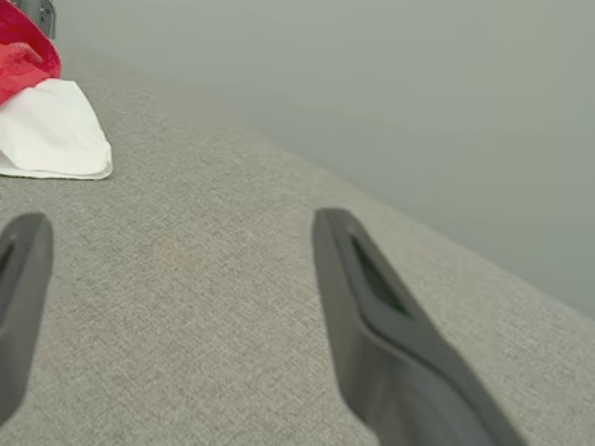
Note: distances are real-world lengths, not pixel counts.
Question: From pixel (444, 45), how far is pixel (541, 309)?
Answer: 37.4 centimetres

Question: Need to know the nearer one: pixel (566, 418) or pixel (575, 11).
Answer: pixel (566, 418)

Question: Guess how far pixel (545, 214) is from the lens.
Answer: 69.3 centimetres

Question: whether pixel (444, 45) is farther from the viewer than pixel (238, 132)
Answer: yes

